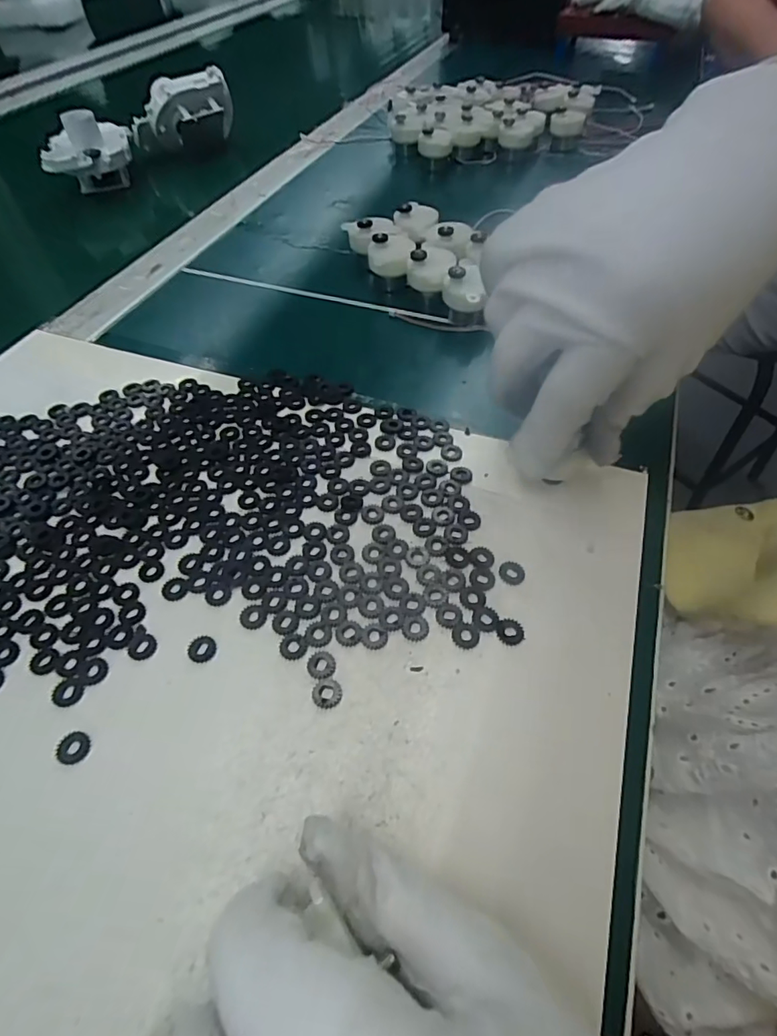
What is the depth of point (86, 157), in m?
0.43
